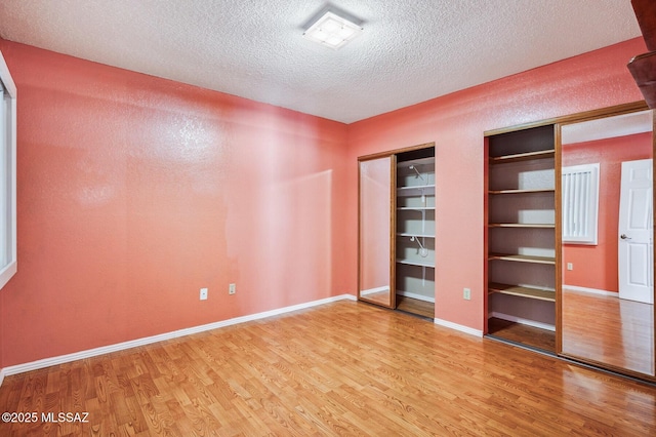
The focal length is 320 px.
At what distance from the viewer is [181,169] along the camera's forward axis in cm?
338

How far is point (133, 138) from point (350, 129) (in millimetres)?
2968

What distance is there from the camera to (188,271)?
340cm

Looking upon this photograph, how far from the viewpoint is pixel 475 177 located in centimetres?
346

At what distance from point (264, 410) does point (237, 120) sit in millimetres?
3016

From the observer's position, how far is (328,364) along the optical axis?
2752 mm

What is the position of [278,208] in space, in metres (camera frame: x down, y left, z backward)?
(-0.13, 0.65, -4.14)

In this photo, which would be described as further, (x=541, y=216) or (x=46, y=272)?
(x=541, y=216)

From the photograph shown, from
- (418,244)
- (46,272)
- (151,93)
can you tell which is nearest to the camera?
(46,272)

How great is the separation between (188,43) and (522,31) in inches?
104

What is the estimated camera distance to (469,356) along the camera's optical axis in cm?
292

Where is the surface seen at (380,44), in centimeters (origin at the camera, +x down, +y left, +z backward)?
(-144, -44, -263)

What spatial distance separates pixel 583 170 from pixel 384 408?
2661mm

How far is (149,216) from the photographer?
10.4 feet

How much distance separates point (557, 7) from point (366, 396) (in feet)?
9.85

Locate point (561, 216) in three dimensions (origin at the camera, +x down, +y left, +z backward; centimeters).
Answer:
(-1, -213, -291)

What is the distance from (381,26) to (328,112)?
203 centimetres

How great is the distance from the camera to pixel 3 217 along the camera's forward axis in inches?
88.0

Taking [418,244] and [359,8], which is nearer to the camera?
[359,8]

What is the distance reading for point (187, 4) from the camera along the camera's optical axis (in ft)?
7.05

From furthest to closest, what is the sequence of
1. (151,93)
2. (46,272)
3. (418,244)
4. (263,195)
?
(418,244)
(263,195)
(151,93)
(46,272)

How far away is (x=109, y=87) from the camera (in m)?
2.96

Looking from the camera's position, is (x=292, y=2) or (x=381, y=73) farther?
(x=381, y=73)
